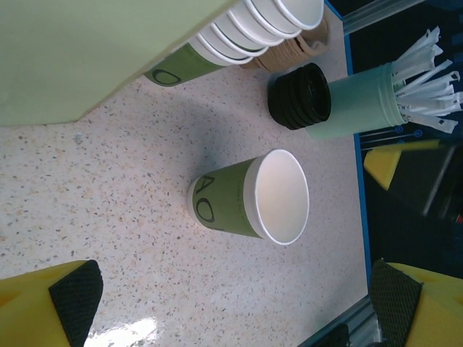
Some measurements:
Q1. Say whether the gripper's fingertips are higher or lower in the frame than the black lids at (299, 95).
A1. lower

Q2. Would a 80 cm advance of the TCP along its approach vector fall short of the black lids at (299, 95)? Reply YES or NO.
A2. NO

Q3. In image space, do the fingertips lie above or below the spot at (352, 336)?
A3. above

